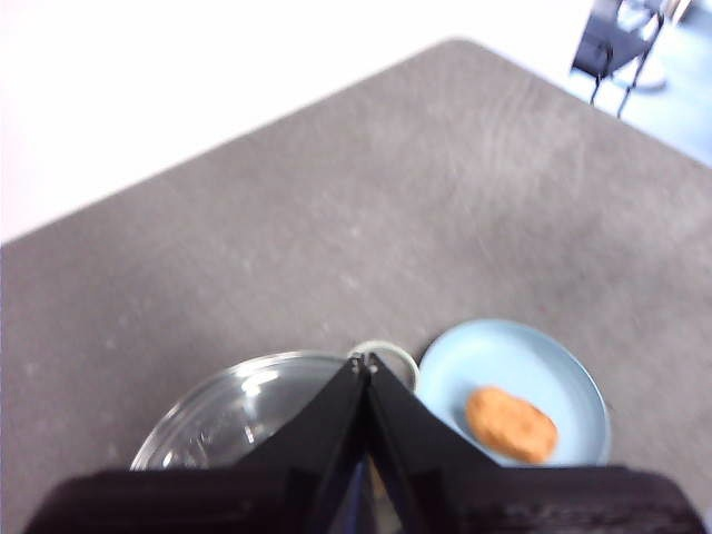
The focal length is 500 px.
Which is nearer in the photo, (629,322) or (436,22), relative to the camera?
(629,322)

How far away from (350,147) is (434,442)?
0.78 meters

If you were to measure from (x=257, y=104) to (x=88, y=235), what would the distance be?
1.083 feet

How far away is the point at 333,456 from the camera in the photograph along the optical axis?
8.2cm

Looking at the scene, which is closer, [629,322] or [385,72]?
[629,322]

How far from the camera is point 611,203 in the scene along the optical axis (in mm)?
773

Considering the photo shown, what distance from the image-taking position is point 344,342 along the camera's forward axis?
604 mm

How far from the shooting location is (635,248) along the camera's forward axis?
2.346ft

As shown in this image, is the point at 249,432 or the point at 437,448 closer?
the point at 437,448

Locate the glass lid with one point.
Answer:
(224, 417)

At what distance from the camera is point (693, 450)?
53.6cm

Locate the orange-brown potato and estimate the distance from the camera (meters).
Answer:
[511,423], 0.490 meters

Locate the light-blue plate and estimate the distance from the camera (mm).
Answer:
(556, 368), 581 mm

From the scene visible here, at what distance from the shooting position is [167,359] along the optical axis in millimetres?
576

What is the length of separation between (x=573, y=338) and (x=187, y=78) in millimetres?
618

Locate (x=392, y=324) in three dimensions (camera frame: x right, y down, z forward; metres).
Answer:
(0.034, 0.070, 0.623)

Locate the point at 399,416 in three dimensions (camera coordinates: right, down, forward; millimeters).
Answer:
(7, 28, 94)

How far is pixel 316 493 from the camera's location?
7.0 centimetres

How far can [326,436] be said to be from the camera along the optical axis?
0.09 meters

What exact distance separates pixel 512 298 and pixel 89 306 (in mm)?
526
